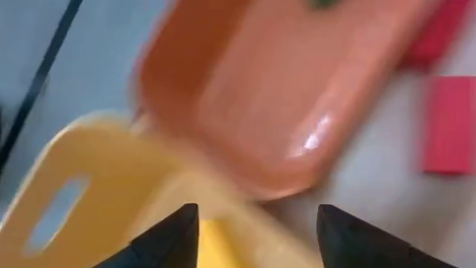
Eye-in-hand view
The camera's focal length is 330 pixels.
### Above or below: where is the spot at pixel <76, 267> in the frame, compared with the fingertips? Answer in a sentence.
In the frame, the spot at pixel <76, 267> is below the fingertips.

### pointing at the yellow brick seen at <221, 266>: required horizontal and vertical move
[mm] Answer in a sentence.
It needs 18 mm left and 97 mm down.

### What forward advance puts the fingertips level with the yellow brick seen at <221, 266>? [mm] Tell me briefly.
Roughly 102 mm ahead of the tips.

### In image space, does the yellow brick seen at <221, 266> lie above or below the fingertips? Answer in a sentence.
In the photo, the yellow brick seen at <221, 266> is below the fingertips.

